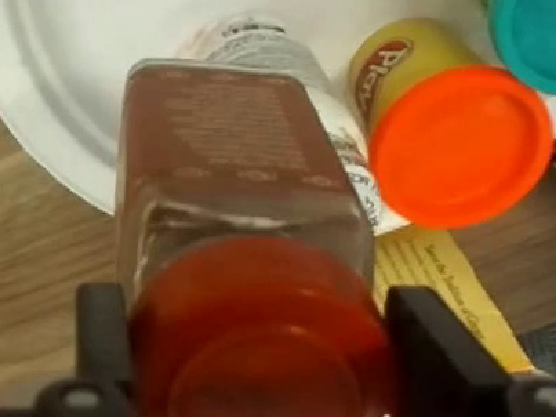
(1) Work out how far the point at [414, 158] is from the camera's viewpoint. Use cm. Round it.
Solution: 31 centimeters
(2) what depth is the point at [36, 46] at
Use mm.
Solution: 297 millimeters
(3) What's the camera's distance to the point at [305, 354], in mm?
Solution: 155 millimeters
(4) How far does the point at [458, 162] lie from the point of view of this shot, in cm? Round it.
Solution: 31 centimeters
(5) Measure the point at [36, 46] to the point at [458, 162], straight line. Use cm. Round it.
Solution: 13 centimeters
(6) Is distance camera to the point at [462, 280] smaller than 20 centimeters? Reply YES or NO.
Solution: NO
